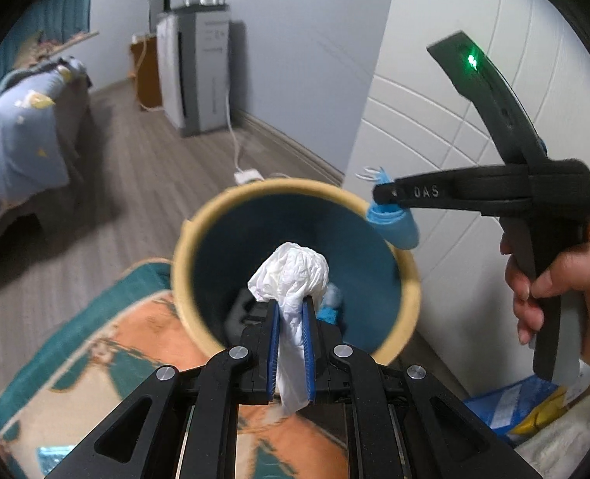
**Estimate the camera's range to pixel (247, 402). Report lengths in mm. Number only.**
63

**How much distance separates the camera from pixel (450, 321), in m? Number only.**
0.372

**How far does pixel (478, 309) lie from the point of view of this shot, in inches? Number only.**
12.2

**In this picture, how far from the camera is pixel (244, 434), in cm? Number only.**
14.0

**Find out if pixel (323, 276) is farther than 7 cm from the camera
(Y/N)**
Y

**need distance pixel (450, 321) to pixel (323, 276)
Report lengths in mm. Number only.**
399

